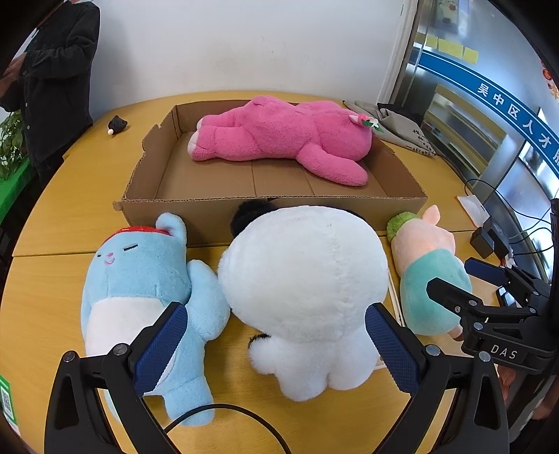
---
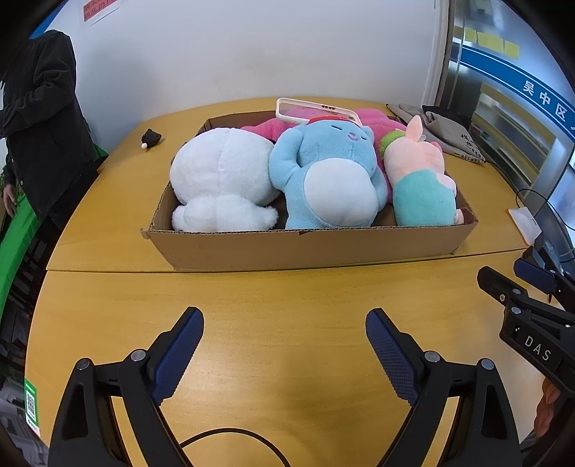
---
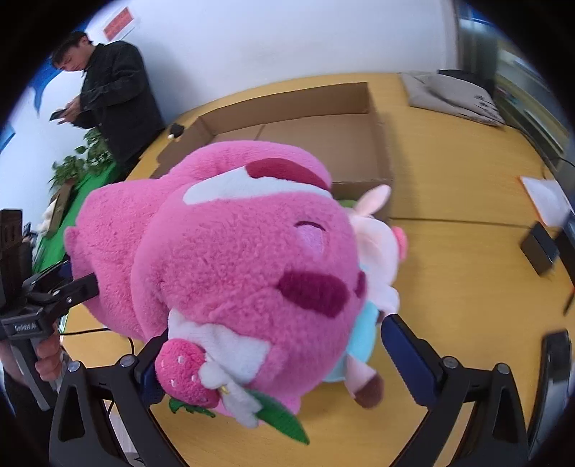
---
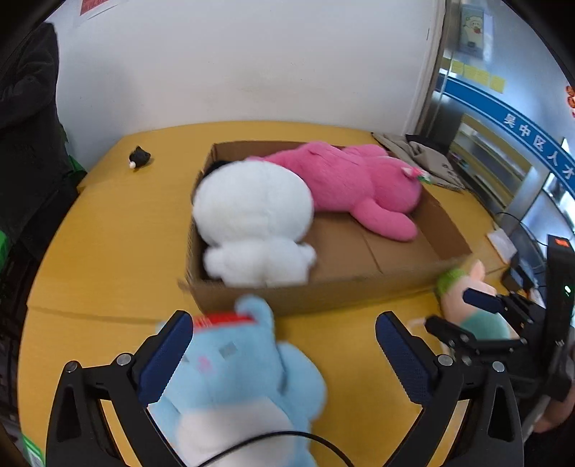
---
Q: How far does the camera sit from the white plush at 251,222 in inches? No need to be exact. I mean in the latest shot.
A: 9 inches.
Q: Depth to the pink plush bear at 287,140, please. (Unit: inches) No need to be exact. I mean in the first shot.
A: 14 inches.
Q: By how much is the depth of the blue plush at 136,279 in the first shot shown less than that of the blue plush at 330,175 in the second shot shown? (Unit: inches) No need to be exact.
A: 3 inches.
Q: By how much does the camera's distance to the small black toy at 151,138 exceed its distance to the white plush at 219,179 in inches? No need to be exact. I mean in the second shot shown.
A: 11 inches.
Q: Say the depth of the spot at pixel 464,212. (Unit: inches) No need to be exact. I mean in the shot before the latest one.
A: 10 inches.
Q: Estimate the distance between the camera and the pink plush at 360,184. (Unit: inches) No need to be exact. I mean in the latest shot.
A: 14 inches.
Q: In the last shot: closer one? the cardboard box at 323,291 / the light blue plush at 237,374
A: The light blue plush.
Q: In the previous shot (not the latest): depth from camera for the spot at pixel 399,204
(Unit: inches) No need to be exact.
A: 11 inches.
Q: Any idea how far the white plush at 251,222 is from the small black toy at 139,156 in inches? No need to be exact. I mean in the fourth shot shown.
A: 19 inches.
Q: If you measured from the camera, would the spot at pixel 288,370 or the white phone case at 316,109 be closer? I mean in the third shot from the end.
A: The spot at pixel 288,370.
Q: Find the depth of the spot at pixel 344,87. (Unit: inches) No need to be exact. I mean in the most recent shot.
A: 28 inches.
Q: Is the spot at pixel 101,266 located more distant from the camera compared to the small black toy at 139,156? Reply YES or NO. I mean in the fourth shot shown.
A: NO.
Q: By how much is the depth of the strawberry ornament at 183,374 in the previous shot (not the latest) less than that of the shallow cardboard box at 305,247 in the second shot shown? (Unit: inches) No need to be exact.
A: 7 inches.
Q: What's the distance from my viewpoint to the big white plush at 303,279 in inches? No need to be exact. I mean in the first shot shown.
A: 6 inches.
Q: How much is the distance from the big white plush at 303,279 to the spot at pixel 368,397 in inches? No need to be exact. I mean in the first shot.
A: 7 inches.
